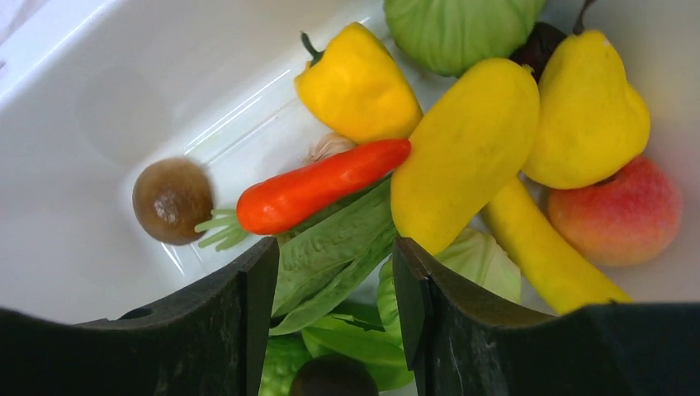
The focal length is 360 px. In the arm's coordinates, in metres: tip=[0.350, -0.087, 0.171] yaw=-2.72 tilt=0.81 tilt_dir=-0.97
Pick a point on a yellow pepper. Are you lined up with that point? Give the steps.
Yellow pepper: pixel (353, 88)
Spot straight below the gripper: (368, 214)
Error right in the image ~ -0.006 m
Error up in the image ~ 0.082 m
Image right, in the arm's axes = (cos(yaw), sin(yaw)) = (cos(-2.72), sin(-2.72)) = (-0.912, -0.409)
Image up, in the arm's axes = (-sin(yaw), cos(yaw)) = (0.409, -0.912)
Move = error right * image right + error up * image up = -0.006 * (-0.912, -0.409) + 0.082 * (0.409, -0.912) = (0.039, -0.072) m
Target = tip + move = (0.350, -0.087) + (0.039, -0.072) = (0.389, -0.159) m
Distance to move = sqrt(0.039**2 + (-0.072)**2) = 0.082 m
Lined up (within 0.02 m)? 0.082 >= 0.02, so no
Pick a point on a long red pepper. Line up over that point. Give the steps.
Long red pepper: pixel (283, 200)
Spot straight below the gripper: (368, 214)
Error right in the image ~ -0.058 m
Error up in the image ~ 0.011 m
Image right, in the arm's axes = (cos(yaw), sin(yaw)) = (cos(-2.72), sin(-2.72)) = (-0.912, -0.409)
Image up, in the arm's axes = (-sin(yaw), cos(yaw)) = (0.409, -0.912)
Move = error right * image right + error up * image up = -0.058 * (-0.912, -0.409) + 0.011 * (0.409, -0.912) = (0.057, 0.014) m
Target = tip + move = (0.350, -0.087) + (0.057, 0.014) = (0.407, -0.073) m
Distance to move = sqrt(0.057**2 + 0.014**2) = 0.059 m
Lined up to begin with (within 0.02 m)? 0.059 >= 0.02, so no
